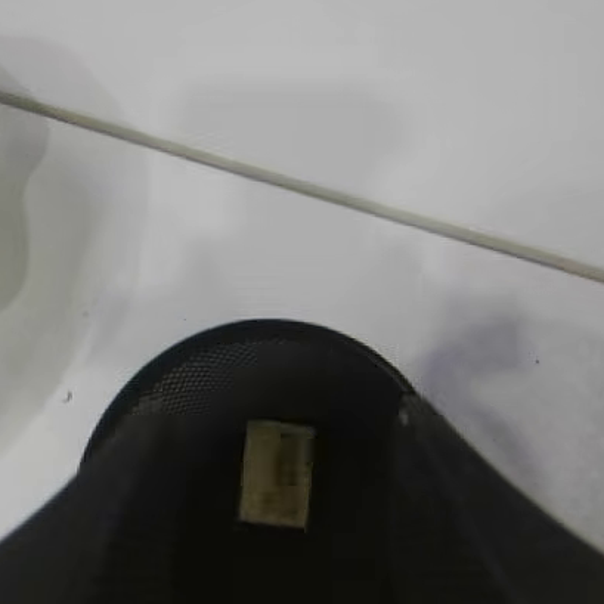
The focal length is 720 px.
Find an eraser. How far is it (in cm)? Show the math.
Pixel: (276, 471)
Edge pixels: (243, 470), (310, 477)
Apparent size = √((310 - 243)² + (477 - 470)²) = 67 px
Actual size ≈ 2.2 cm
Depth = focal length × actual size / apparent size = 720 × 2.2 / 67 = 23.6 cm
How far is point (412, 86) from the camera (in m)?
0.317
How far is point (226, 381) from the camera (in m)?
0.185
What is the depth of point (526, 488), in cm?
24.7
